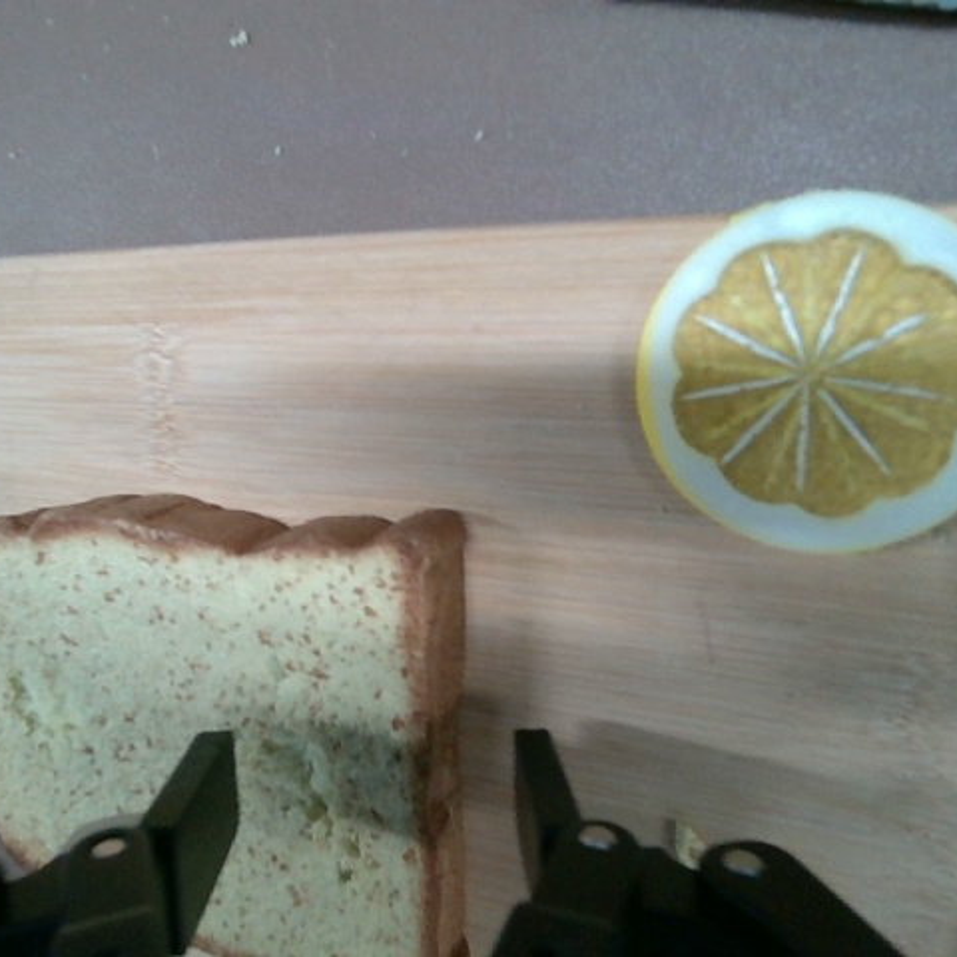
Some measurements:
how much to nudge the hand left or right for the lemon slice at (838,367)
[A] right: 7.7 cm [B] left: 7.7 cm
A
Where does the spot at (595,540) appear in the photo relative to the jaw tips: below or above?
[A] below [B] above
B
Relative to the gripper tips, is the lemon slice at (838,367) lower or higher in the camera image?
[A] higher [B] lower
A
